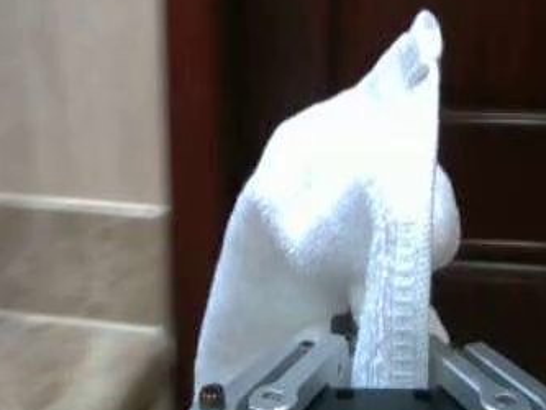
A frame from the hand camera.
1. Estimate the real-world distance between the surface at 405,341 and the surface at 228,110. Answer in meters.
0.599 m
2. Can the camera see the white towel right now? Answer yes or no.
yes
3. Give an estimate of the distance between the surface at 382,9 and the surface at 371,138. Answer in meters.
0.581 m
